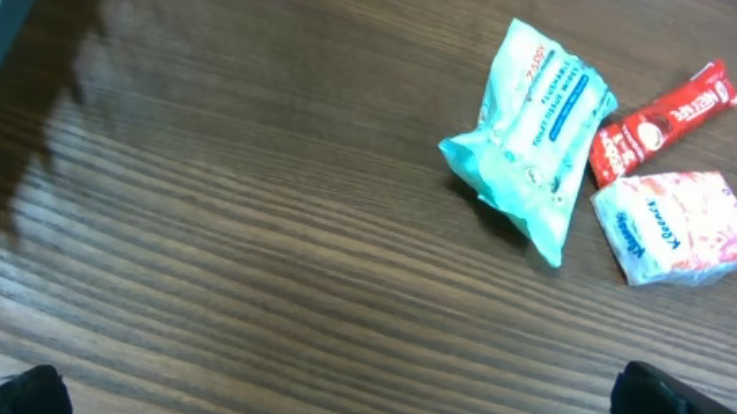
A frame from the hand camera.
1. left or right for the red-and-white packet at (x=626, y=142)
right
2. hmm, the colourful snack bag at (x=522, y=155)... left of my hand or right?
right
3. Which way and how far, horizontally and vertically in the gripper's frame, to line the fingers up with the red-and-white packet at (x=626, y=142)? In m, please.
0.166 m to the right; 0.030 m down
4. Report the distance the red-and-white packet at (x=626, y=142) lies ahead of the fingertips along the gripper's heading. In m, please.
roughly 0.223 m
